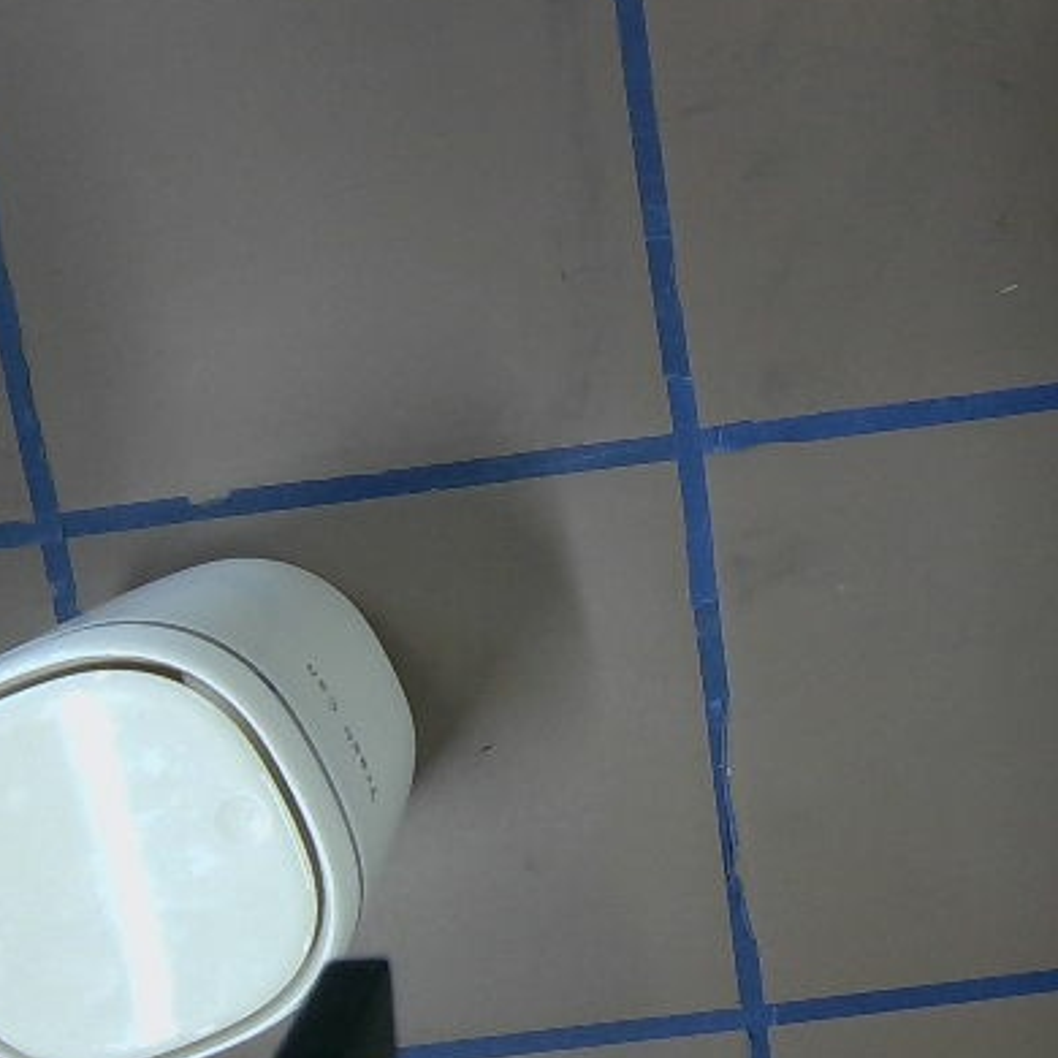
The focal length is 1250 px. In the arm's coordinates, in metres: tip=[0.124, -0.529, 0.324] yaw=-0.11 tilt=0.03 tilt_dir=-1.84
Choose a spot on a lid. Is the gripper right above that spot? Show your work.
Lid: at (101, 861)
Where the gripper would land: (714, 570)
Error right in the picture ≈ -0.178 m
Error up in the picture ≈ -0.059 m
Picture right, in the arm's axes = (cos(yaw), sin(yaw)) = (cos(-0.11), sin(-0.11)) = (0.994, -0.110)
Picture up, in the arm's axes = (-sin(yaw), cos(yaw)) = (0.110, 0.994)
Move = error right × picture right + error up × picture up = -0.178 × (0.994, -0.110) + (-0.059) × (0.110, 0.994) = (-0.183, -0.039) m
New position = tip + move = (0.124, -0.529) + (-0.183, -0.039) = (-0.059, -0.568) m
Length of the move = √((-0.183)² + (-0.039)²) = 0.187 m
Lined up (within 0.02 m)? 0.187 ≥ 0.02, so no
